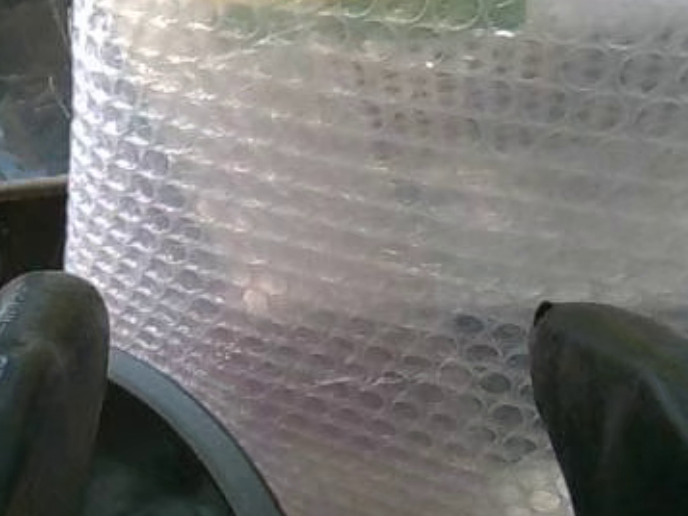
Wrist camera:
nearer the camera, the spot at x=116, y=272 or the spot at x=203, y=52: spot at x=203, y=52
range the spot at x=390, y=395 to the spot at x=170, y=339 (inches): 2.6
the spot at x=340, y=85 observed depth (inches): 6.8
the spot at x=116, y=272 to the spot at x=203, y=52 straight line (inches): 3.2
